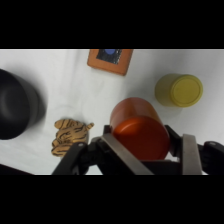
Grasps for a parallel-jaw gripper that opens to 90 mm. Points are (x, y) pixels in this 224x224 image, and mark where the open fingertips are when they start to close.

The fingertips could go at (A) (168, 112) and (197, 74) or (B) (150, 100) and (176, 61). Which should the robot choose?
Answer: A

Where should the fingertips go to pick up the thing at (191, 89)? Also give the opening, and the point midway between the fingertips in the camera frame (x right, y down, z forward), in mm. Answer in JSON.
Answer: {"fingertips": [[173, 111], [178, 70]], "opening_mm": 78, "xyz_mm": [120, -42, 230]}

